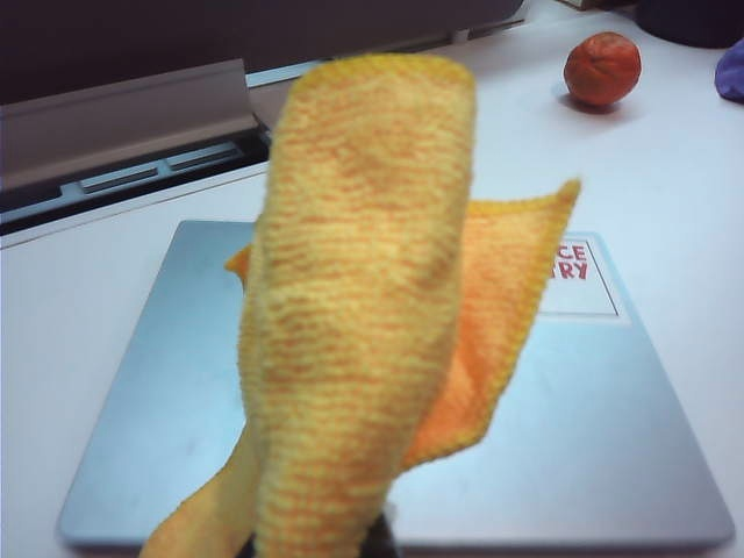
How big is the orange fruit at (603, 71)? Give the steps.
Actual size ≈ 7.1 cm
Edges: (590, 37), (615, 100)
Size in the image = √((615 − 590)² + (100 − 37)²) = 68 px
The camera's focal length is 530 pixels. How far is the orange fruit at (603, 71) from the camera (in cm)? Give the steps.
Distance = focal length × actual size / size in the image = 530 × 7.1 / 68 = 55.3 cm
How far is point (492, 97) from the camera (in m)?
0.61
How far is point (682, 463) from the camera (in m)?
0.28
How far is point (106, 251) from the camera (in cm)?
40.0
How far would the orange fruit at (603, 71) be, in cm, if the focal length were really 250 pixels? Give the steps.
Distance = focal length × actual size / size in the image = 250 × 7.1 / 68 = 26.1 cm
